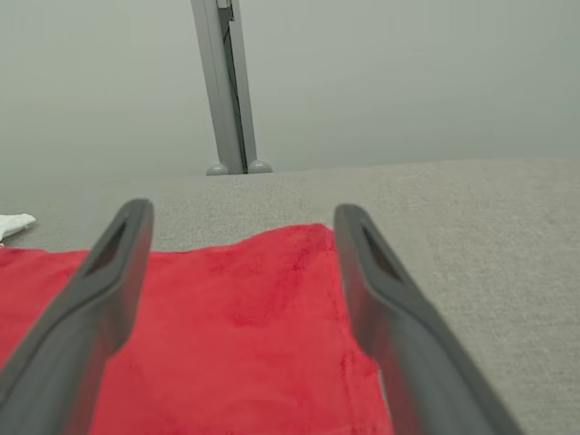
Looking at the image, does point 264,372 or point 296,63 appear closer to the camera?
point 264,372

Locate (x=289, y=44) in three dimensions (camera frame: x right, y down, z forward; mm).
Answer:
(-1, -250, 655)

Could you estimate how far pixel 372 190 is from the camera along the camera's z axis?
1.332 feet

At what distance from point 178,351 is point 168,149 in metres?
0.544

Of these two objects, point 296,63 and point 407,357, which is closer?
point 407,357

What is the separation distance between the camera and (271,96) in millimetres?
697

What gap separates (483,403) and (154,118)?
2.363 ft

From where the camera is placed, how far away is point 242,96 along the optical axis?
702 mm

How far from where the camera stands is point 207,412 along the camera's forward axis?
222 mm

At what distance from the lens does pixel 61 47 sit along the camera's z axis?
2.166ft

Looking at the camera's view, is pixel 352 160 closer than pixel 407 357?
No

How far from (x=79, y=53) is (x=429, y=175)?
1.794 ft

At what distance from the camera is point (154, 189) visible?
0.446 meters

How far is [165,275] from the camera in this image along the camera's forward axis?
31.1 centimetres

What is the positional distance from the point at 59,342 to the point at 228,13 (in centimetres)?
65.5

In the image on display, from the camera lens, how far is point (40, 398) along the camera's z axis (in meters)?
0.061

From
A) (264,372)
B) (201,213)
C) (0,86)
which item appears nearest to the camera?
(264,372)

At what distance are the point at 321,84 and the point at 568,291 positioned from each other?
1.577 ft

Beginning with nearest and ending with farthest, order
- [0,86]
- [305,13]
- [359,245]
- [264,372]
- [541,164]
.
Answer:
[359,245] < [264,372] < [541,164] < [305,13] < [0,86]

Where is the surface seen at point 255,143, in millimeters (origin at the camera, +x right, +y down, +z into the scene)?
(-57, -120, 743)

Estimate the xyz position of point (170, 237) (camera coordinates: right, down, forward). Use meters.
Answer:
(-0.094, 0.015, 0.355)

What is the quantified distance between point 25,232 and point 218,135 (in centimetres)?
39.9

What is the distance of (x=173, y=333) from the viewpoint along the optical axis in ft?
0.871
